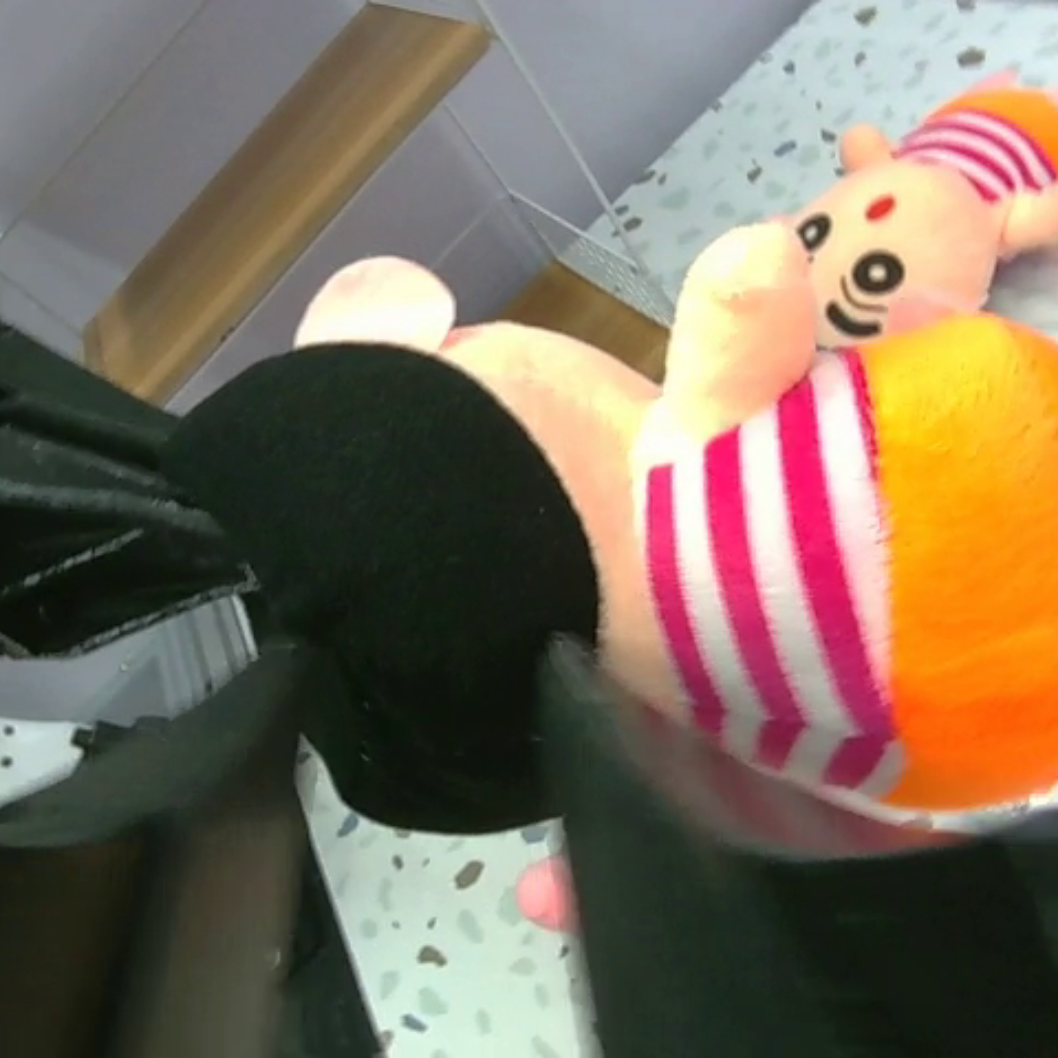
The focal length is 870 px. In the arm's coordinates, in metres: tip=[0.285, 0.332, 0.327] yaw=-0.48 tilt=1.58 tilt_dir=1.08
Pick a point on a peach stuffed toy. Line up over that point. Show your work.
Peach stuffed toy: at (988, 186)
Spot straight below the gripper: (421, 646)
Offset right in the picture ≈ 0.173 m
Offset up in the picture ≈ 0.324 m
Picture right, in the arm's axes = (cos(yaw), sin(yaw)) = (cos(-0.48), sin(-0.48)) = (0.887, -0.462)
Picture up, in the arm's axes = (-sin(yaw), cos(yaw)) = (0.462, 0.887)
Move = offset right * picture right + offset up * picture up = 0.173 * (0.887, -0.462) + 0.324 * (0.462, 0.887) = (0.303, 0.207) m
Goal = tip + move = (0.285, 0.332) + (0.303, 0.207) = (0.588, 0.539) m
Distance to move = sqrt(0.303^2 + 0.207^2) = 0.367 m
Lined up before moving (within 0.02 m)? 0.367 >= 0.02, so no
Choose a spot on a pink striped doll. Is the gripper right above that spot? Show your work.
Pink striped doll: at (845, 589)
Spot straight below the gripper: (421, 646)
Offset right in the picture ≈ 0.064 m
Offset up in the picture ≈ -0.006 m (measured in the arm's xy plane; from this camera angle, the point appears above the landing spot)
Picture right, in the arm's axes = (cos(yaw), sin(yaw)) = (cos(-0.48), sin(-0.48)) = (0.887, -0.462)
Picture up, in the arm's axes = (-sin(yaw), cos(yaw)) = (0.462, 0.887)
Move = offset right * picture right + offset up * picture up = 0.064 * (0.887, -0.462) + (-0.006) * (0.462, 0.887) = (0.054, -0.035) m
Goal = tip + move = (0.285, 0.332) + (0.054, -0.035) = (0.339, 0.297) m
Distance to move = sqrt(0.054^2 + (-0.035)^2) = 0.064 m
Lined up (within 0.02 m)? 0.064 >= 0.02, so no
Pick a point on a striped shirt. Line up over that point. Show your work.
Striped shirt: at (768, 541)
Spot straight below the gripper: (421, 646)
Offset right in the picture ≈ 0.057 m
Offset up in the picture ≈ 0.003 m
Picture right, in the arm's axes = (cos(yaw), sin(yaw)) = (cos(-0.48), sin(-0.48)) = (0.887, -0.462)
Picture up, in the arm's axes = (-sin(yaw), cos(yaw)) = (0.462, 0.887)
Move = offset right * picture right + offset up * picture up = 0.057 * (0.887, -0.462) + 0.003 * (0.462, 0.887) = (0.052, -0.024) m
Goal = tip + move = (0.285, 0.332) + (0.052, -0.024) = (0.337, 0.308) m
Distance to move = sqrt(0.052^2 + (-0.024)^2) = 0.057 m
Lined up before moving (within 0.02 m)? 0.057 >= 0.02, so no
